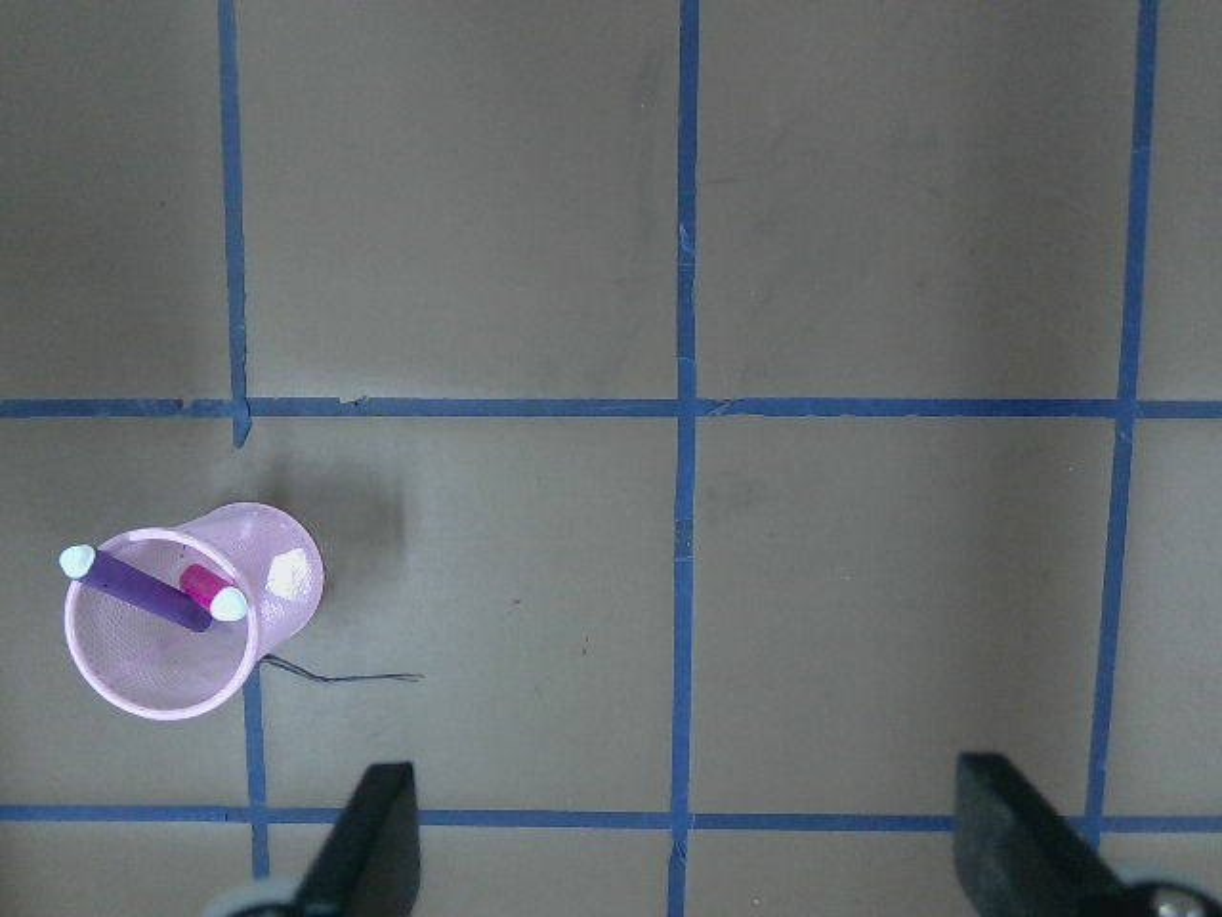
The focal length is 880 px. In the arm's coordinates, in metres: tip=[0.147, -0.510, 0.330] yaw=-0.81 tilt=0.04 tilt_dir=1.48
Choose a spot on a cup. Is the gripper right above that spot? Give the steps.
Cup: at (266, 574)
Spot straight below the gripper: (656, 527)
Error right in the picture ~ -0.196 m
Error up in the picture ~ -0.013 m
Picture right, in the arm's axes = (cos(yaw), sin(yaw)) = (cos(-0.81), sin(-0.81)) = (0.689, -0.724)
Picture up, in the arm's axes = (-sin(yaw), cos(yaw)) = (0.724, 0.689)
Move = error right * picture right + error up * picture up = -0.196 * (0.689, -0.724) + (-0.013) * (0.724, 0.689) = (-0.144, 0.133) m
New position = tip + move = (0.147, -0.510) + (-0.144, 0.133) = (0.003, -0.377) m
Length of the move = sqrt((-0.144)**2 + 0.133**2) = 0.196 m
Lined up (within 0.02 m)? 0.196 >= 0.02, so no
